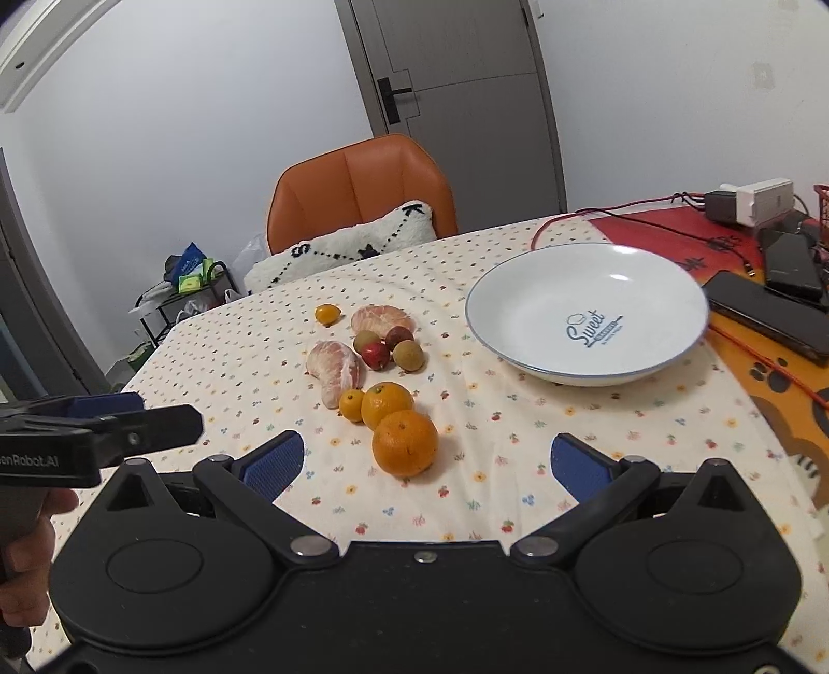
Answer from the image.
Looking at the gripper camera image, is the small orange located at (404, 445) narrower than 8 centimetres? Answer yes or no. yes
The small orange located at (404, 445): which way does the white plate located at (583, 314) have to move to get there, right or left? left
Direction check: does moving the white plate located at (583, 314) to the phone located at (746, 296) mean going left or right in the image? right
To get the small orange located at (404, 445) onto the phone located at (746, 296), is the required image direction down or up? up
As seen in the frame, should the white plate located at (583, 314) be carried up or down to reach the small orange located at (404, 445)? down
